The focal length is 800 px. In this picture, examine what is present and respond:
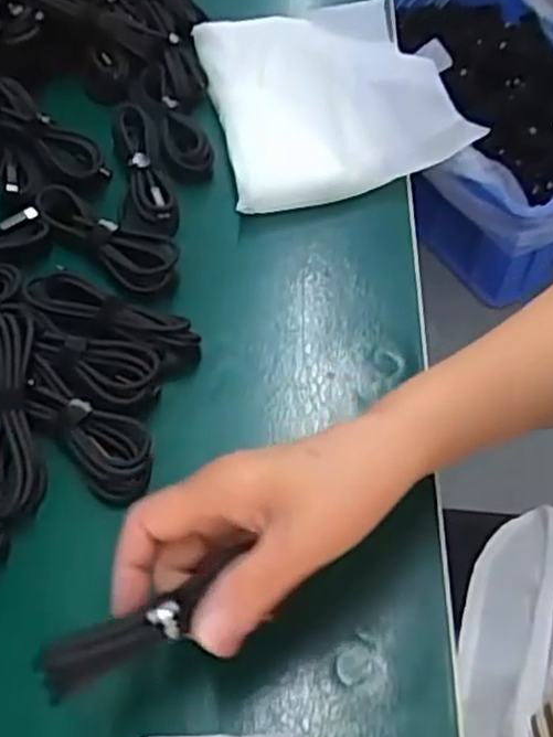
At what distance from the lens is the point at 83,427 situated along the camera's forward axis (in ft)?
1.454

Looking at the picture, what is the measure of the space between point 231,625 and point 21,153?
1.244ft

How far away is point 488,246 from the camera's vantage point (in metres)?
1.376

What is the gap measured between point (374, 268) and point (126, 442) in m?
0.194

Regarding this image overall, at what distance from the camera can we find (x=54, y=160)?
0.555 meters

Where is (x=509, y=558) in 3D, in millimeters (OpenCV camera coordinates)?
(141, 115, 491)

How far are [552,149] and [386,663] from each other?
130.1 cm

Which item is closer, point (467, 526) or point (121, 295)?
point (121, 295)

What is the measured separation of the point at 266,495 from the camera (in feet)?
1.093

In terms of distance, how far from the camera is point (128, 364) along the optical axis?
0.461 meters

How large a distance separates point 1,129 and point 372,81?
25.8 cm

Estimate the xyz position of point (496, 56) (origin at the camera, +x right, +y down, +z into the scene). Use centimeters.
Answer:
(40.8, -58.0, 147.2)

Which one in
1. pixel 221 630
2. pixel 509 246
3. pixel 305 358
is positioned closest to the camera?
pixel 221 630

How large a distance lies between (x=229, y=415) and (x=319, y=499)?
136 millimetres

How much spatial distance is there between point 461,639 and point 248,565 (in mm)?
218

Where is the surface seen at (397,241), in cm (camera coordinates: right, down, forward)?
(8.0, -8.4, 52.8)

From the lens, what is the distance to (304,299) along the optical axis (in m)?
0.504

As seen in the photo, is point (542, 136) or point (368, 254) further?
point (542, 136)

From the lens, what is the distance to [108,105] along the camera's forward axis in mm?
612

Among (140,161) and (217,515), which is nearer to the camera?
(217,515)

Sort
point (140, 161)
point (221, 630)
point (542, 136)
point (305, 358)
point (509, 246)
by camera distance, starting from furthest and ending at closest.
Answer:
point (542, 136)
point (509, 246)
point (140, 161)
point (305, 358)
point (221, 630)

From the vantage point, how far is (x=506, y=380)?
1.270ft

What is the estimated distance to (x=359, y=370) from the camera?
47.6cm
